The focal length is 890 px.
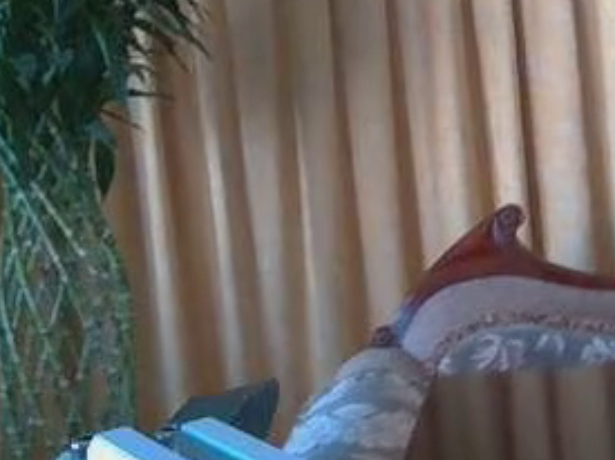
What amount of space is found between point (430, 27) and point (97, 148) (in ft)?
3.259

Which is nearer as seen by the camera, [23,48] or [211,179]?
[23,48]

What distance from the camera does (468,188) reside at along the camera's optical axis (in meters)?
2.547

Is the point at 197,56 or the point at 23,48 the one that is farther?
the point at 197,56

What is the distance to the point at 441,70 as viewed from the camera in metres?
2.537

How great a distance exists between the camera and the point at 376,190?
8.613 ft

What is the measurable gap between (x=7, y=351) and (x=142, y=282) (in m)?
0.738

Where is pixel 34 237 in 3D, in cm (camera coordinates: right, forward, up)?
(-59.1, 205.3, -1.4)

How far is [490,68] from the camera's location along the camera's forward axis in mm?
2500

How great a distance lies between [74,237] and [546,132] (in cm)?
130.6

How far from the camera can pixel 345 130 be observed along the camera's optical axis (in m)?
2.622

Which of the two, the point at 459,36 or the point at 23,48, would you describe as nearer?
the point at 23,48

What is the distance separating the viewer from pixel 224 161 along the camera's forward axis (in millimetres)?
2678

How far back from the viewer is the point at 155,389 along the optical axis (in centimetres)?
273.1

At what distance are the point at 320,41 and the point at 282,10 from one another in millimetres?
145

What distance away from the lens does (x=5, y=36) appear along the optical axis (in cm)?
193.0

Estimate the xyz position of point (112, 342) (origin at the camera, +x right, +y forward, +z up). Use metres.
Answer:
(-0.429, 2.084, -0.252)

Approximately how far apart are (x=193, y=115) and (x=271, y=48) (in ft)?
1.012

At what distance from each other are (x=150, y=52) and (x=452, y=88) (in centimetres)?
84.4

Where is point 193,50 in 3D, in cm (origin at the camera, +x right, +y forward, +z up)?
(-33.1, 267.7, 53.8)

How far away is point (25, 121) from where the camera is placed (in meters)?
2.019
